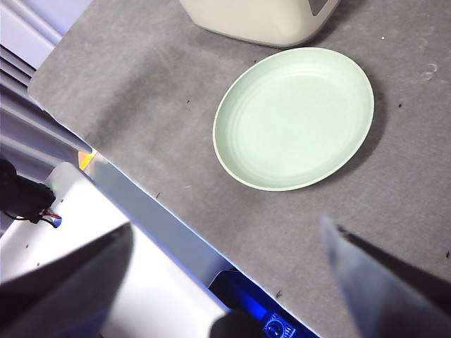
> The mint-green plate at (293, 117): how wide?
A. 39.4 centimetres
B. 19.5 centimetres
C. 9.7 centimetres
B
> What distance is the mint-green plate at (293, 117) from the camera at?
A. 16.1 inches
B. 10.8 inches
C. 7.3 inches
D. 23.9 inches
A
